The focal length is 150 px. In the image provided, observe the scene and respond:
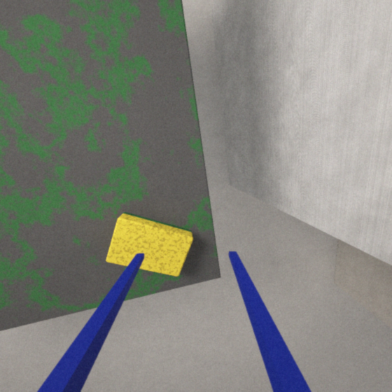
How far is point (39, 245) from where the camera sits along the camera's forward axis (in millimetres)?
221

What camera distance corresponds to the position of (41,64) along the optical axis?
173 mm

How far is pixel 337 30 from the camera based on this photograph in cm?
27.4

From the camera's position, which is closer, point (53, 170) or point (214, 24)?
point (53, 170)

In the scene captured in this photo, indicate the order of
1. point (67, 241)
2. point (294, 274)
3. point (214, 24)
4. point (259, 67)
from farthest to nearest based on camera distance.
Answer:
point (294, 274)
point (214, 24)
point (259, 67)
point (67, 241)

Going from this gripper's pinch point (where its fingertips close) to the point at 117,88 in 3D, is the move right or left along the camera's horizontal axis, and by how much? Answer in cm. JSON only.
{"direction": "left", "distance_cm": 8.8}

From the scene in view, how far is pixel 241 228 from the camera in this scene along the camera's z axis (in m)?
1.137

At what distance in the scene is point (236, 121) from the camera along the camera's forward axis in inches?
29.23

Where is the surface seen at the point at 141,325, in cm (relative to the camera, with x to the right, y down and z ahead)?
(-44.5, 105.3, 123.2)

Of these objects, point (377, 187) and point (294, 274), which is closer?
point (377, 187)

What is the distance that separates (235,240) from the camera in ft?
3.785

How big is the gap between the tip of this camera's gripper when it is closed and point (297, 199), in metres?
0.431

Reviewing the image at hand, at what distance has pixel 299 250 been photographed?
126.4 cm

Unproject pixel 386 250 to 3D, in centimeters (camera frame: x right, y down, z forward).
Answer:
(33.1, 9.5, 26.4)

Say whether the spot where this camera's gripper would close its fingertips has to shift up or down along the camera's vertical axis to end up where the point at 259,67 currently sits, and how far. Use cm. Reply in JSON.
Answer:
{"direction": "up", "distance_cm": 48.4}

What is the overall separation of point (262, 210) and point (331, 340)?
1.794m

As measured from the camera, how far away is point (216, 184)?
1027 mm

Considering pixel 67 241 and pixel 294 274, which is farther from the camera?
pixel 294 274

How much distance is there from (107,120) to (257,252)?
1.303 meters

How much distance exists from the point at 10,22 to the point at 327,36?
0.484 metres

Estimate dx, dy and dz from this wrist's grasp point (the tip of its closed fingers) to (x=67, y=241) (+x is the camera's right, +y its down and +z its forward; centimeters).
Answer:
(-18.2, 1.0, 7.5)

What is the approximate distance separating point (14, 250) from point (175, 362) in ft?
6.081

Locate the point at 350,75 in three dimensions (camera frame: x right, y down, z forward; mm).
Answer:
(273, -212, 268)

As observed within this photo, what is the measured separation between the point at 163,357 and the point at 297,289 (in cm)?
133.8

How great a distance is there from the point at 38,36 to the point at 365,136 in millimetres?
482

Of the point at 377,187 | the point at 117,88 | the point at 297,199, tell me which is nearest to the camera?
the point at 117,88

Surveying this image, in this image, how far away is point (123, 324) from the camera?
120.4 cm
